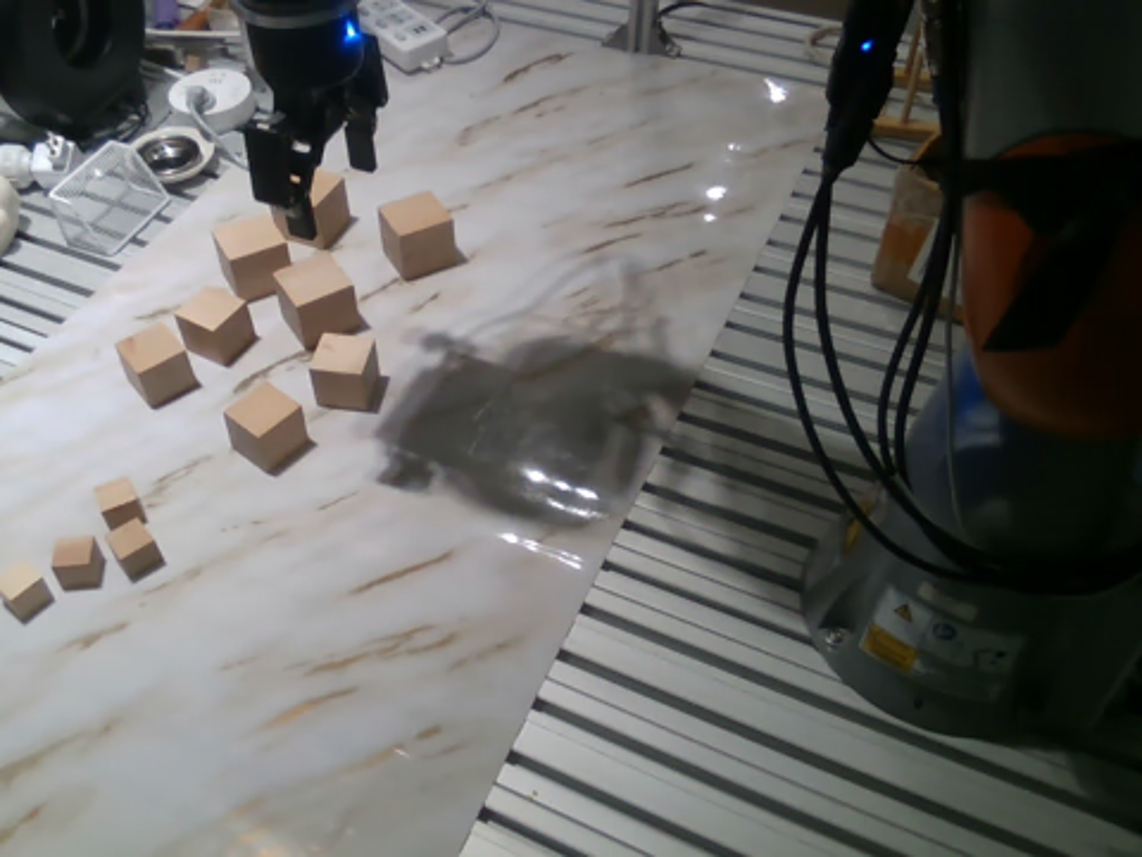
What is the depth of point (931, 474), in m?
0.683
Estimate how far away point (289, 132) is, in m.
0.767
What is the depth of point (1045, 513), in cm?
65.1
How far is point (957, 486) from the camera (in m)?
0.671
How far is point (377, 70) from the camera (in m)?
0.816
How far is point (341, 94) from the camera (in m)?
0.774
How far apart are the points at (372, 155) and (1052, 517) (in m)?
0.539
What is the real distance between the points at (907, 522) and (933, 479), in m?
0.034
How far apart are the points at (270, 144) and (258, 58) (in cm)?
5.8
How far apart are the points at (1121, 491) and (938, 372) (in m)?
0.125
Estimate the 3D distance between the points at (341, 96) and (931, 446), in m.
0.462
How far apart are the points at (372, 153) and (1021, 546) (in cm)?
53.4
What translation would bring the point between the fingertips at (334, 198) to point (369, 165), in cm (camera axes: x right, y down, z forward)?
2.6, -3.0, 1.9
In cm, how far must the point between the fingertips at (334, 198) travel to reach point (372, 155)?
4.7
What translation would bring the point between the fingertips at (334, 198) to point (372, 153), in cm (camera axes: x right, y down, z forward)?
2.8, -3.7, 1.0
